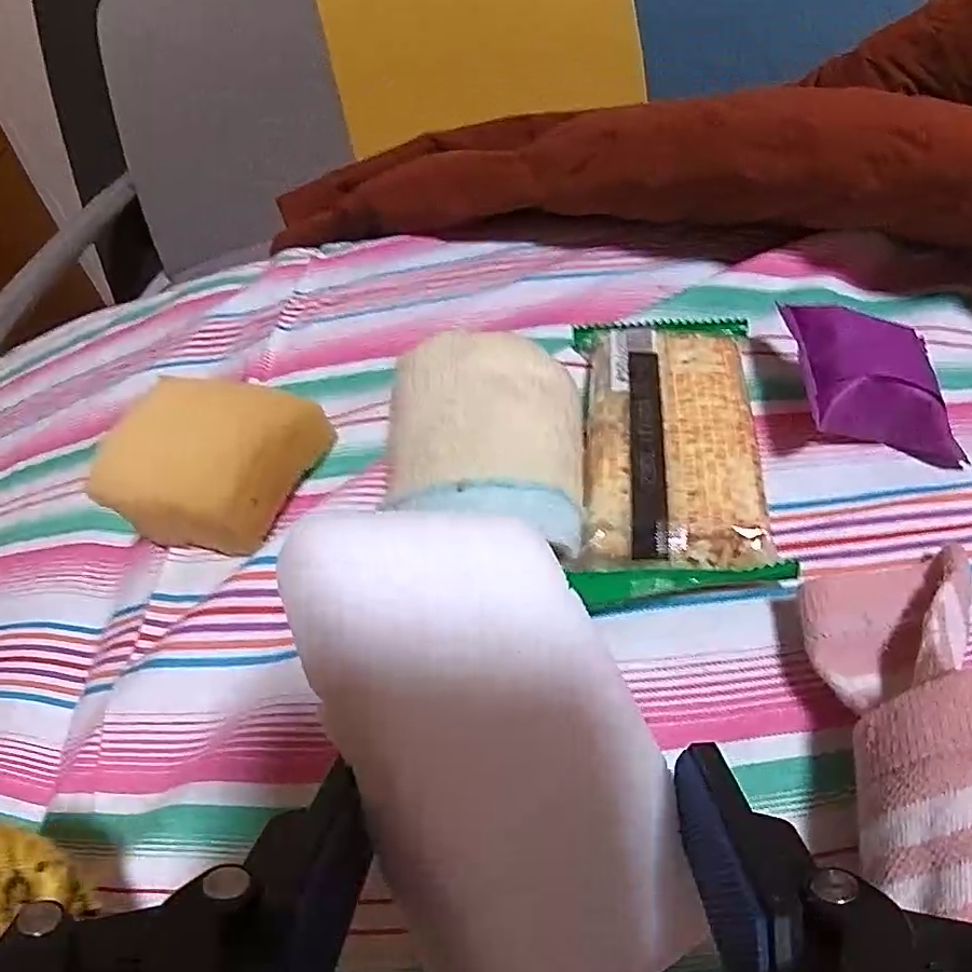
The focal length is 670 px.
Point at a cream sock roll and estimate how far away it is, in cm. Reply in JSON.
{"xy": [476, 430], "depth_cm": 16.4}
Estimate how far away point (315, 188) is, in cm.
42.3
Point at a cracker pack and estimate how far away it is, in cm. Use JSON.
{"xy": [671, 452], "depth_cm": 17.6}
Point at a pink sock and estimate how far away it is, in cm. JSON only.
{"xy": [952, 765], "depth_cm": 10.3}
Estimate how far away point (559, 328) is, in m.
0.237
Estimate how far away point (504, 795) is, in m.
0.101
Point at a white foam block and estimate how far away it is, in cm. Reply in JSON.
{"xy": [476, 776], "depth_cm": 10.1}
